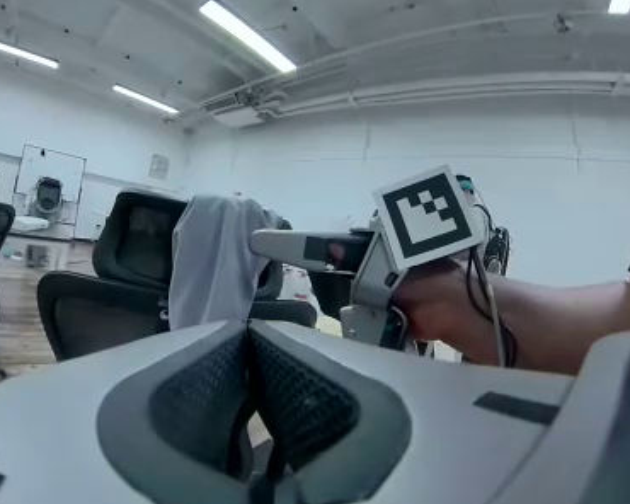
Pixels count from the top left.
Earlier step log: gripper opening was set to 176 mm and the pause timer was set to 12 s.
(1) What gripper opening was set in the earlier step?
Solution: 176 mm
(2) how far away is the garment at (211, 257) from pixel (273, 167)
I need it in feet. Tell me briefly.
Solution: The vector from pixel (273, 167) to the garment at (211, 257) has a length of 13.4ft.
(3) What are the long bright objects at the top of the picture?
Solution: They are ceiling light fixtures.
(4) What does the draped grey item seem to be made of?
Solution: It seems to be made of soft fabric.
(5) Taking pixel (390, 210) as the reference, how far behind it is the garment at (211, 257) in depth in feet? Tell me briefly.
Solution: Subtracting the depth of pixel (390, 210) from that of the garment at (211, 257) gives 0.2ft.
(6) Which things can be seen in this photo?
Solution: Office chairs, a grey cloth, a gripper with a black-and-white marker, a person's arm, and ceiling lights are in view.
